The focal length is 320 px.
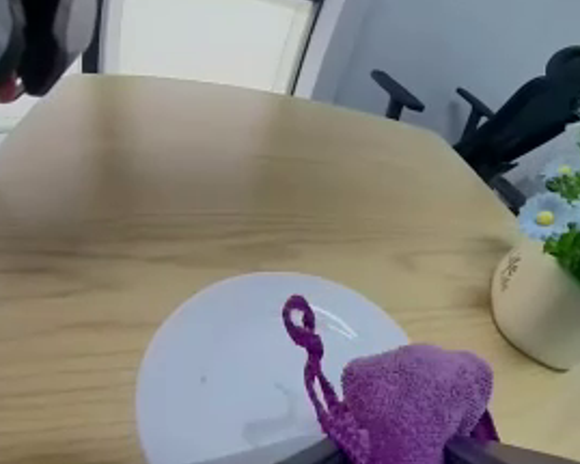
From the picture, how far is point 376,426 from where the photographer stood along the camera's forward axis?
3.31 inches

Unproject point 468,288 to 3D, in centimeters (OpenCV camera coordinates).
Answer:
(15.6, 4.8, 25.4)

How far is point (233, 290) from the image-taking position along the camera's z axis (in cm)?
19.7

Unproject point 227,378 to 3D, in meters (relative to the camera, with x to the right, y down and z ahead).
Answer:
(-0.034, 0.072, 0.160)

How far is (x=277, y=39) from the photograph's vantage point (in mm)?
1483

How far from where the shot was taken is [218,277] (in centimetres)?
21.7

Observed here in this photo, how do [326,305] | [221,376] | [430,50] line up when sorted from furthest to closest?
[430,50] > [326,305] > [221,376]

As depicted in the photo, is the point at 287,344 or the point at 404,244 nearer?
the point at 287,344

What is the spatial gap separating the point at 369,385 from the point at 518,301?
18.8 cm

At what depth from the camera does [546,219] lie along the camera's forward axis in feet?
0.53

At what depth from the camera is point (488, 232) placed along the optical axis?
0.34 meters

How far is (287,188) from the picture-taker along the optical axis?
1.021 feet

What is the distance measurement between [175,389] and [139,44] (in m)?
1.65

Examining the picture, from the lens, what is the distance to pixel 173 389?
150 mm

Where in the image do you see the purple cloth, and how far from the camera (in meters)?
(412, 400), 0.084 meters

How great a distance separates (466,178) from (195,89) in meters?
0.41

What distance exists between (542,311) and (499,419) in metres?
0.09

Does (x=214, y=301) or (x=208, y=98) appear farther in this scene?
(x=208, y=98)

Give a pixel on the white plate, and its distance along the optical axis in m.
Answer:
(223, 370), 0.163 m
